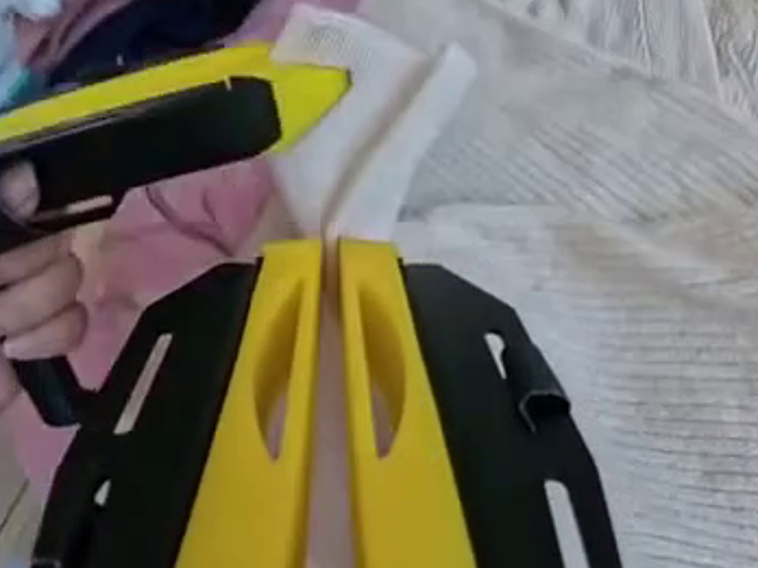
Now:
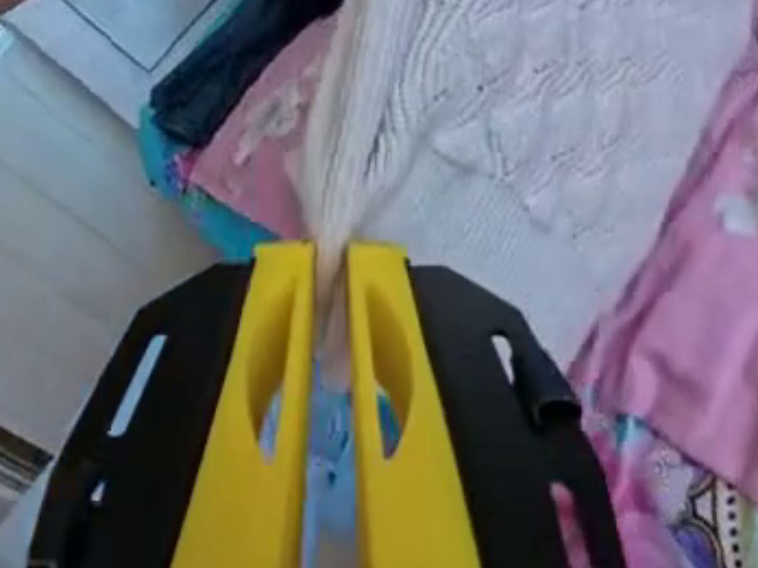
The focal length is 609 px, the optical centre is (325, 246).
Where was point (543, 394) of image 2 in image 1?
on the gripper
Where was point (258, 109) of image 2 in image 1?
hidden
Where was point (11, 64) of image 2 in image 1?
out of view
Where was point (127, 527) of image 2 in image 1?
on the gripper
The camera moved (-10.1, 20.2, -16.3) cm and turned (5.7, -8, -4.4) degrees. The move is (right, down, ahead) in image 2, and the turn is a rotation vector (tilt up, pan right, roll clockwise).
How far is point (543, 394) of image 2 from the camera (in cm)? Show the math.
Same point in image 1: it moves with the camera, so can't triangulate
Estimated depth ~ 8.0 cm
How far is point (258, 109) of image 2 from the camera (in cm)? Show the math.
Same point in image 1: hidden, so can't triangulate
Estimated depth ~ 66.7 cm
